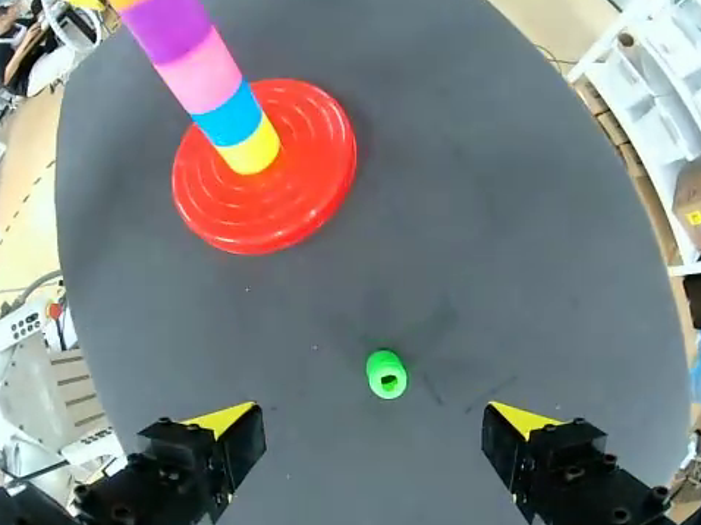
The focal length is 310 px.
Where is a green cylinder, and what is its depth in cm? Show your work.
Pixel: (386, 376)
Edges: (367, 380), (405, 368)
Apparent span = √((405 - 367)² + (380 - 368)²) = 40 px
Real span ≈ 2.5 cm
Distance = focal length · real span / apparent span = 310 · 2.5 / 40 = 19.4 cm
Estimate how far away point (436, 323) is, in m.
0.25
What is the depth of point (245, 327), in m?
0.24
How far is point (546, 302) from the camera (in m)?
0.26
